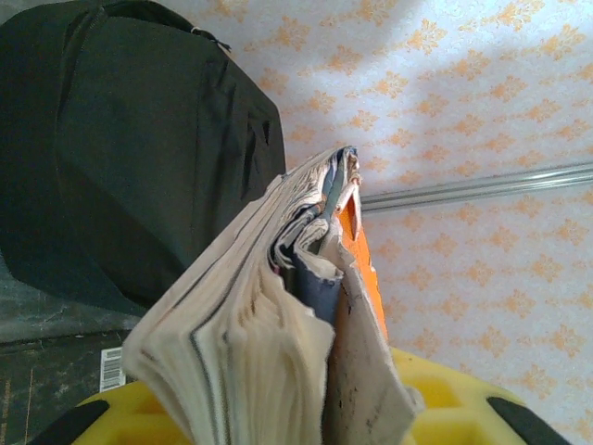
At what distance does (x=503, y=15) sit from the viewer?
1.637 feet

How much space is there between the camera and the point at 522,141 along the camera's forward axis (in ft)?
2.340

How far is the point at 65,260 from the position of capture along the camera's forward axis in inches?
9.95

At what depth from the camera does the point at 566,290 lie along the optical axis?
0.699m

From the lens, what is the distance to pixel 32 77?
231mm

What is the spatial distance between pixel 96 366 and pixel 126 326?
0.190 ft

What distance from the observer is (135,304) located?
0.281 metres

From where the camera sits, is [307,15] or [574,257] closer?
[307,15]

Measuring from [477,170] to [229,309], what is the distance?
863 millimetres

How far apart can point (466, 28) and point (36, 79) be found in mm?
538

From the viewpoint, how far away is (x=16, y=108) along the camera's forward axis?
234mm

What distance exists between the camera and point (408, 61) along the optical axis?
57.1 centimetres

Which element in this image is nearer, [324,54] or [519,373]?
[324,54]

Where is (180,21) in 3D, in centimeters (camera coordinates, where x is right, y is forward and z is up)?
(-10.8, 35.1, 19.6)

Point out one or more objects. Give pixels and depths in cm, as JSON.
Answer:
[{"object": "backpack", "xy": [121, 149], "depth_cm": 28.5}]

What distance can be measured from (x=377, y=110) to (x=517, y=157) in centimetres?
33.4

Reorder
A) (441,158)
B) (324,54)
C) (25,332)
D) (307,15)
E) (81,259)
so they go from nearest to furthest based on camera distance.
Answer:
(81,259)
(25,332)
(307,15)
(324,54)
(441,158)

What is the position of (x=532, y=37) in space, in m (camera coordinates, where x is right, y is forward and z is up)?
(0.349, 0.524, 0.270)
